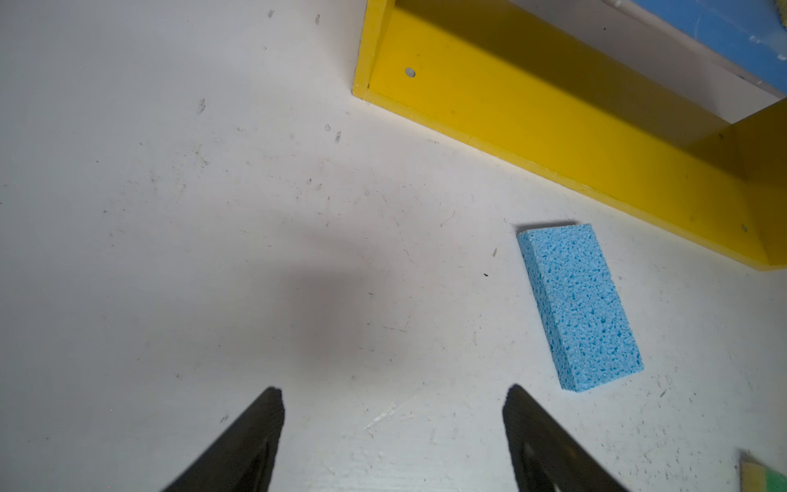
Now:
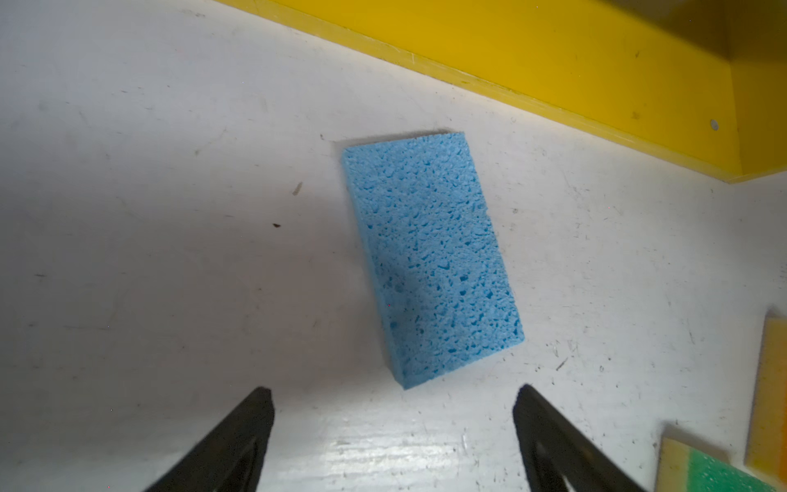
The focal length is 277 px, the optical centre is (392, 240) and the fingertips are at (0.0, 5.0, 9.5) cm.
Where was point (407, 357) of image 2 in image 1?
[577, 370]
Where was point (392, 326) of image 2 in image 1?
[567, 348]
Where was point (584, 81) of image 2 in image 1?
[656, 194]
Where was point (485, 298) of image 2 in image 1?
[617, 336]
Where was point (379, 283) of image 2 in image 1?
[557, 318]
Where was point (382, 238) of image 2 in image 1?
[555, 289]
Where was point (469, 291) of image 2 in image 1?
[607, 330]
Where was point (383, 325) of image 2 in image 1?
[553, 348]
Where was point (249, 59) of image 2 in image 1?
[462, 170]
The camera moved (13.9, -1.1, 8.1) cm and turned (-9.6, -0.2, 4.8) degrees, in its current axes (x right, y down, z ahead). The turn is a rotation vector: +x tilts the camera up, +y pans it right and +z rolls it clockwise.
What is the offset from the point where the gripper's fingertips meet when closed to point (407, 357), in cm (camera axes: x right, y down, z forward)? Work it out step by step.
Same point in image 1: (577, 370)
Lens distortion: small
With the camera's turn undone = (577, 370) rotated by (9.6, 0.2, -4.8) degrees = (576, 303)
Shift in x = 576 - 407 = 169 px
Pixels from centre = 576 - 392 = 184 px
Depth = (focal length × move right - pixels from centre × move ahead) / shift = (277 × 13.9 - 184 × 8.1) / 169 = (3850.3 - 1490.4) / 169 = 2359.9 / 169 = 14.0 cm
Right of the camera ≈ 0.8 cm
Down from the camera ≈ 5.5 cm
Offset = (right, down, depth) - fingertips = (0.8, 5.5, 14.0) - (0.0, 5.0, 9.5) = (0.8, 0.5, 4.5) cm
If I closed now, would that point be between the fingertips? no
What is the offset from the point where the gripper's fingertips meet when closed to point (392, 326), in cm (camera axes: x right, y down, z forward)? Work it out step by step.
Same point in image 1: (567, 348)
Lens distortion: small
With the camera's turn undone = (567, 348) rotated by (9.6, 0.2, -4.8) degrees = (567, 283)
Shift in x = 567 - 392 = 175 px
Pixels from centre = 567 - 392 = 175 px
Depth = (focal length × move right - pixels from centre × move ahead) / shift = (277 × 13.9 - 175 × 8.1) / 175 = (3850.3 - 1417.5) / 175 = 2432.8 / 175 = 13.9 cm
Right of the camera ≈ 0.0 cm
Down from the camera ≈ 4.0 cm
Offset = (right, down, depth) - fingertips = (0.0, 4.0, 13.9) - (0.0, 5.0, 9.5) = (0.0, -1.0, 4.4) cm
If I closed now, would that point be between the fingertips? no
